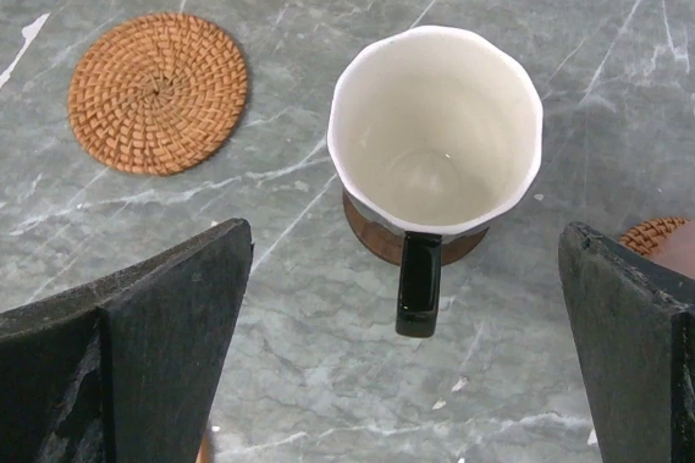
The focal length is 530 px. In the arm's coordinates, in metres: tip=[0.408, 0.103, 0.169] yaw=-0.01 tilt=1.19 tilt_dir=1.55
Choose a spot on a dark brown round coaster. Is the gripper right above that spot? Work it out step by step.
Dark brown round coaster: at (387, 254)
Going straight down, the gripper lands at: (405, 260)
Gap right in the image ≈ -0.011 m
Gap up in the image ≈ 0.018 m
Image right, in the arm's axes = (cos(yaw), sin(yaw)) = (cos(-0.01), sin(-0.01)) = (1.000, -0.010)
Image up, in the arm's axes = (-sin(yaw), cos(yaw)) = (0.010, 1.000)
Move = gap right * image right + gap up * image up = -0.011 * (1.000, -0.010) + 0.018 * (0.010, 1.000) = (-0.011, 0.018) m
New position = tip + move = (0.408, 0.103) + (-0.011, 0.018) = (0.397, 0.121) m
Length of the move = sqrt((-0.011)^2 + 0.018^2) = 0.021 m
Lined up (within 0.02 m)? 0.021 >= 0.02, so no
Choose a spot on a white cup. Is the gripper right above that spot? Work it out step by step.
White cup: at (435, 117)
Going straight down, the gripper lands at: (405, 260)
Gap right in the image ≈ 0.014 m
Gap up in the image ≈ 0.082 m
Image right, in the arm's axes = (cos(yaw), sin(yaw)) = (cos(-0.01), sin(-0.01)) = (1.000, -0.010)
Image up, in the arm's axes = (-sin(yaw), cos(yaw)) = (0.010, 1.000)
Move = gap right * image right + gap up * image up = 0.014 * (1.000, -0.010) + 0.082 * (0.010, 1.000) = (0.015, 0.082) m
New position = tip + move = (0.408, 0.103) + (0.015, 0.082) = (0.423, 0.185) m
Length of the move = sqrt(0.015^2 + 0.082^2) = 0.083 m
Lined up (within 0.02 m)? 0.083 >= 0.02, so no
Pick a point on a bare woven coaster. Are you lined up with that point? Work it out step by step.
Bare woven coaster: at (158, 84)
Going straight down, the gripper lands at: (405, 260)
Gap right in the image ≈ -0.153 m
Gap up in the image ≈ 0.119 m
Image right, in the arm's axes = (cos(yaw), sin(yaw)) = (cos(-0.01), sin(-0.01)) = (1.000, -0.010)
Image up, in the arm's axes = (-sin(yaw), cos(yaw)) = (0.010, 1.000)
Move = gap right * image right + gap up * image up = -0.153 * (1.000, -0.010) + 0.119 * (0.010, 1.000) = (-0.152, 0.121) m
New position = tip + move = (0.408, 0.103) + (-0.152, 0.121) = (0.256, 0.224) m
Length of the move = sqrt((-0.152)^2 + 0.121^2) = 0.194 m
Lined up (within 0.02 m)? 0.194 >= 0.02, so no
